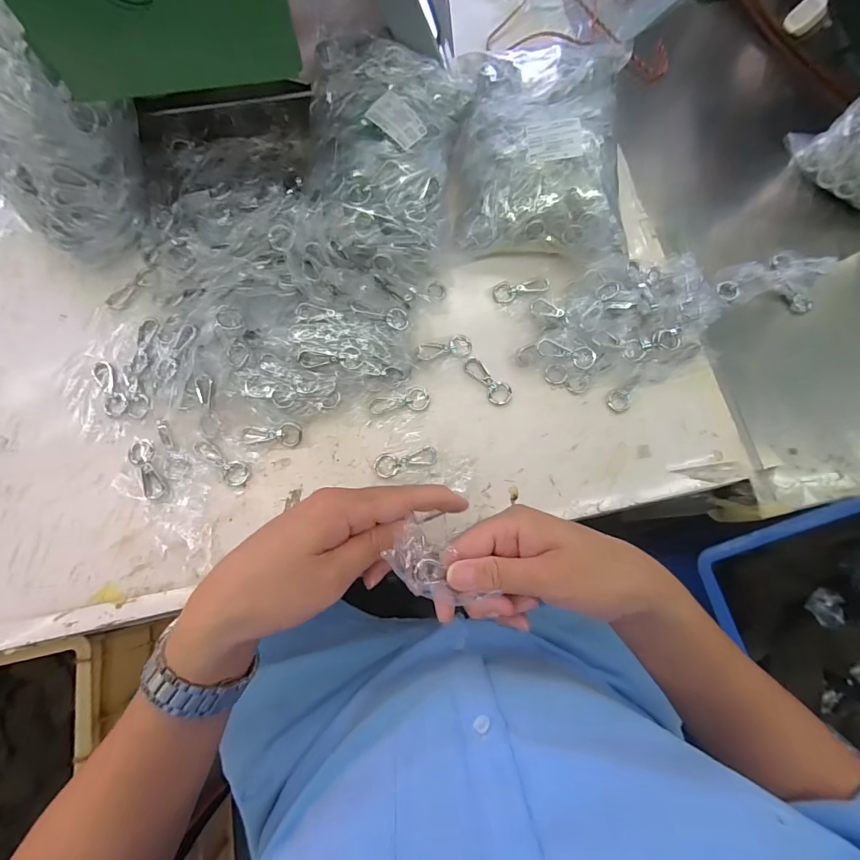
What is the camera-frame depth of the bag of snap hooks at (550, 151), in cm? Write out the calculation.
Edges: (558, 43), (559, 254)
Real span parallel to the image plane ≈ 21.7 cm
Span in pixels = √((559 - 558)² + (254 - 43)²) = 211 px
Focal length ≈ 420 px
Distance = focal length · real span / span in pixels = 420 · 21.7 / 211 = 43.2 cm
